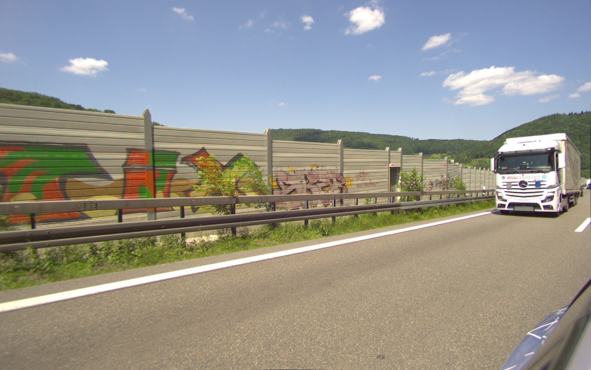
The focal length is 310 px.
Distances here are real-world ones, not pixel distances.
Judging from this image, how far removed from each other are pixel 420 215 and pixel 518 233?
14.2 feet

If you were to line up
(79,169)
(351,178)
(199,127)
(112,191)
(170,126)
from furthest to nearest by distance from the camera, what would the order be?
(351,178) → (199,127) → (170,126) → (112,191) → (79,169)

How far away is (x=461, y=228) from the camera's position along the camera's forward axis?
9987mm

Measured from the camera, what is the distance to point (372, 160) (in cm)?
1506

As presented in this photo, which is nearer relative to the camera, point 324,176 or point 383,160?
point 324,176

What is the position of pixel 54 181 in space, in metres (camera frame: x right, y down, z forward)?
(-5.26, 0.00, 6.76)

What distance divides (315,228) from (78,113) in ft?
22.1

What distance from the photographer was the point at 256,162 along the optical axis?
10.4m

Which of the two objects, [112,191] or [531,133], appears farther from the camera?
[531,133]

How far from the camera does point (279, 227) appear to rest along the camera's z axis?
858 cm

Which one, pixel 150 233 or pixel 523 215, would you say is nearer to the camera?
pixel 150 233

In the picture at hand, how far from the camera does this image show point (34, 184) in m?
6.56

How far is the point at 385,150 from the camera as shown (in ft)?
51.8

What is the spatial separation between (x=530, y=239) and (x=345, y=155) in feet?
23.7

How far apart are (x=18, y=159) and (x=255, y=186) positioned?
5.23 metres

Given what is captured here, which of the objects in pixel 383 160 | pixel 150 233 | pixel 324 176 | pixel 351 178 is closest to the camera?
pixel 150 233

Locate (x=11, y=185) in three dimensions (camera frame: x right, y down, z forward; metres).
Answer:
(-5.78, 0.08, 6.31)

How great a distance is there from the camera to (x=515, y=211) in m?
16.2

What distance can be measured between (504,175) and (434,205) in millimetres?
3534

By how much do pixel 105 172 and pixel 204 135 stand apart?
278 centimetres

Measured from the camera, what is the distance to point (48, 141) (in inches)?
263

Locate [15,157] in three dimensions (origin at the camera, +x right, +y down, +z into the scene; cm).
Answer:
(-573, -49, 634)

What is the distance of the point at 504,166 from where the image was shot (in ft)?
50.9
